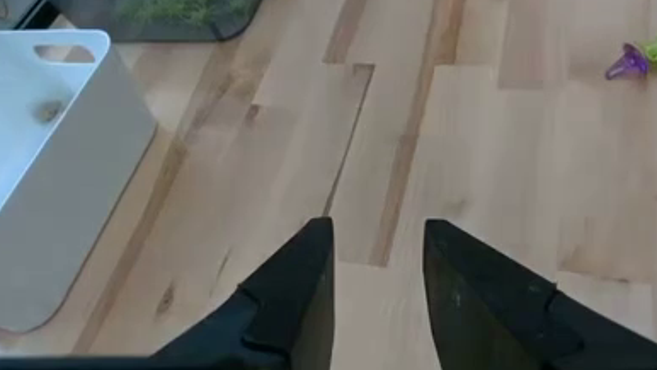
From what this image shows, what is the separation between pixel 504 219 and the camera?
308mm

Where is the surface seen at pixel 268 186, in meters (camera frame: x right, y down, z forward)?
(-0.040, 0.001, 0.364)

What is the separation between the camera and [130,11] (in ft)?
1.51

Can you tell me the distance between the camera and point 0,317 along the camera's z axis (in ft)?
1.07

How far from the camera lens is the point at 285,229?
0.34 m

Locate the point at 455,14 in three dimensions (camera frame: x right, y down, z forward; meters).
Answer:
(0.095, -0.128, 0.406)

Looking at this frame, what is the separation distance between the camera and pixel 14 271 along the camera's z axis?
0.32 m

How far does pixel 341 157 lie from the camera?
0.36 meters

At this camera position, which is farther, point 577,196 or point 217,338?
point 577,196

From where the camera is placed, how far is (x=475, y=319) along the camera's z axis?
7.9 cm

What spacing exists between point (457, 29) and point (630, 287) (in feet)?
0.70

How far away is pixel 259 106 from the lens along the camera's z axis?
40.8 centimetres

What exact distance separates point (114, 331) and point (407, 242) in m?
0.18

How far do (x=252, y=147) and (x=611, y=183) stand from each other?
0.744ft

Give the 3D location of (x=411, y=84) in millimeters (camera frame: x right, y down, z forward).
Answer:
(57, -70, 381)

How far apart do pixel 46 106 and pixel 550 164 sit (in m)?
0.39

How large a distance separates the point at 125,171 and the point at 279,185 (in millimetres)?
119

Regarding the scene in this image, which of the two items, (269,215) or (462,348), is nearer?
(462,348)

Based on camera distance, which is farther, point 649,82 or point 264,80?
point 264,80

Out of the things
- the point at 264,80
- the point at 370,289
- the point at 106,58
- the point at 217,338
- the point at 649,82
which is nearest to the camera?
the point at 217,338

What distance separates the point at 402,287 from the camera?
30.3 cm

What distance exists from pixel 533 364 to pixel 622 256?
0.827ft

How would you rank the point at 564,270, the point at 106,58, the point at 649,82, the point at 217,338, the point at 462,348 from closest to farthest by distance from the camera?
the point at 217,338 → the point at 462,348 → the point at 564,270 → the point at 649,82 → the point at 106,58
